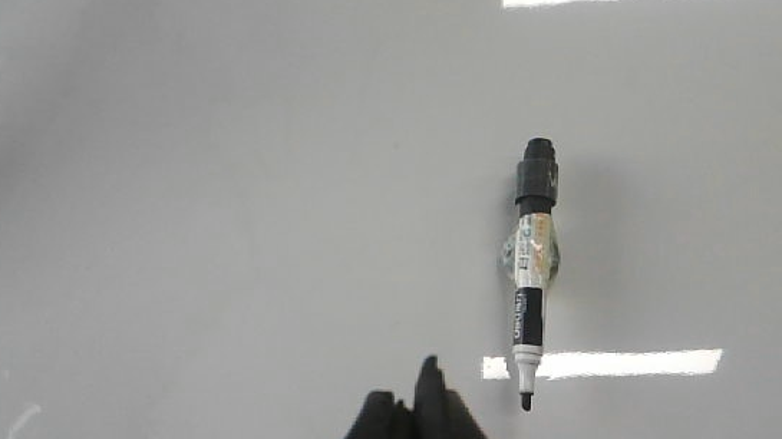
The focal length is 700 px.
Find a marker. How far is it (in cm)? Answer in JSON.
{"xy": [537, 172], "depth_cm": 35.3}
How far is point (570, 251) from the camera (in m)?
0.373
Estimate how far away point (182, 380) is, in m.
0.364
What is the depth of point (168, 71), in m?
0.400
